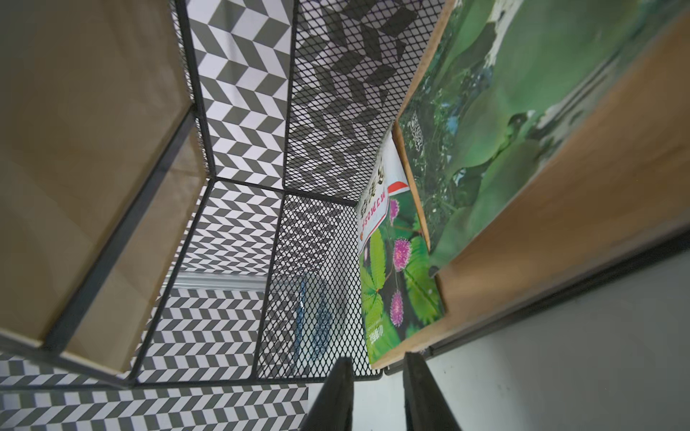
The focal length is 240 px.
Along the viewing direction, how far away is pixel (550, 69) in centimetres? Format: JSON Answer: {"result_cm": 6.7}
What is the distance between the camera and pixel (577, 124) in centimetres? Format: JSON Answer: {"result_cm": 6.0}
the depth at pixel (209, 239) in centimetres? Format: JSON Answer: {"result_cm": 50.9}
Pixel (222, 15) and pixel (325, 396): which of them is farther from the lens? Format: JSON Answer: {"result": "pixel (222, 15)"}
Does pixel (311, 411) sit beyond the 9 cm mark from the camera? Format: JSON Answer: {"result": false}
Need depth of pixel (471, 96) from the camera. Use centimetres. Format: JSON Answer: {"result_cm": 9.7}
